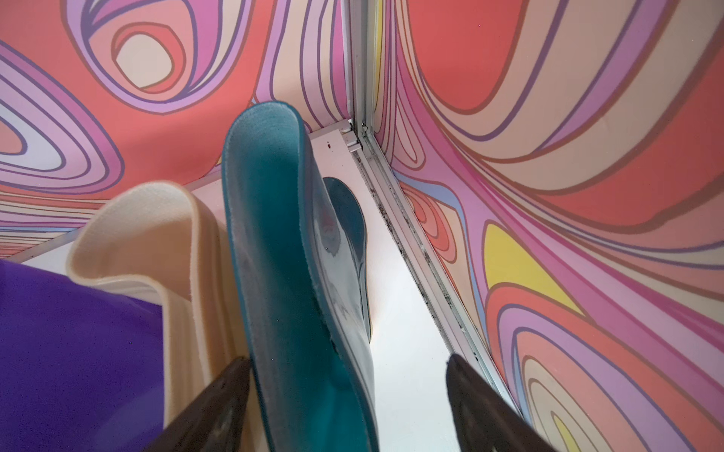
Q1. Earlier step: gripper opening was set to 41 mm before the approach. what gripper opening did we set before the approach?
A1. The gripper opening was set to 41 mm.

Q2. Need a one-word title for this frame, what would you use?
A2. Corner

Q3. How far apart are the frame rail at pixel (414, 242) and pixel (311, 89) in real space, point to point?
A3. 11.5 inches

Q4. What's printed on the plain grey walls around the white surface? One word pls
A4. Swirls

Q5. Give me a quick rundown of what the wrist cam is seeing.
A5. The view is into the corner of an enclosure with a white floor, metal framing and walls covered in a colourful swirly pattern. Curved teal and cream pieces stand on the left next to something purple. Two dark, blurry gripper fingers show at the bottom edge.

